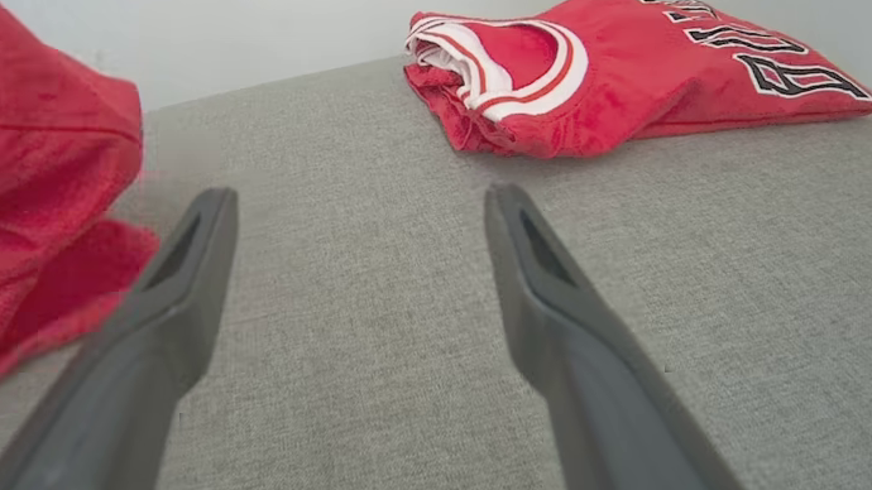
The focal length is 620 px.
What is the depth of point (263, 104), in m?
0.41
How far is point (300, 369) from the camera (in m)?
0.21
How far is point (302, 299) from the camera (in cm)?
23.8
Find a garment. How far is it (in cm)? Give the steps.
Location: (609, 72)
Opposite edges: (420, 95), (807, 46)
Span in pixels = √((807 - 420)² + (95 - 46)²) = 390 px
Real span ≈ 20.4 cm
Distance from the camera = focal length × real span / span in pixels = 620 × 20.4 / 390 = 32.4 cm
